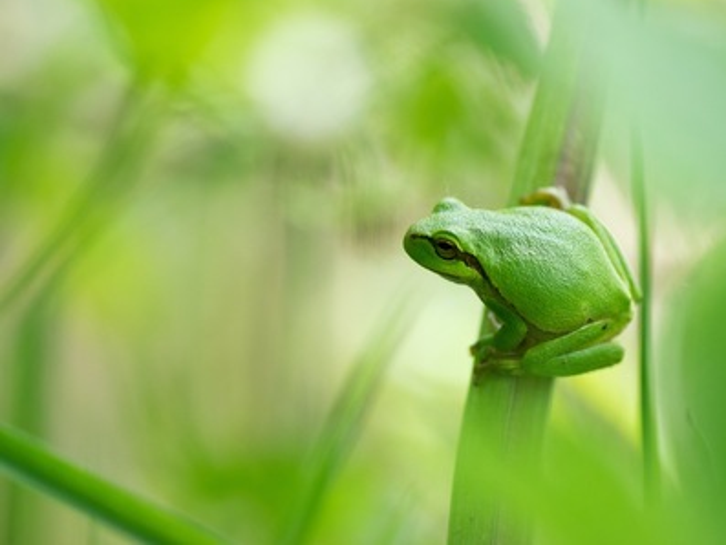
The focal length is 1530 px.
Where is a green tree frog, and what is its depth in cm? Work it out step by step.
Pixel: (533, 280)
Endpoints: (432, 213), (620, 346)
Size in pixels = √((620 − 432)² + (346 − 213)²) = 230 px
Real size ≈ 3.6 cm
Depth = focal length × real size ÷ size in pixels = 1530 × 3.6 ÷ 230 = 23.9 cm
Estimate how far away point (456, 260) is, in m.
0.239
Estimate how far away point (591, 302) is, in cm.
23.9
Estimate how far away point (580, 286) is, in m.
0.239
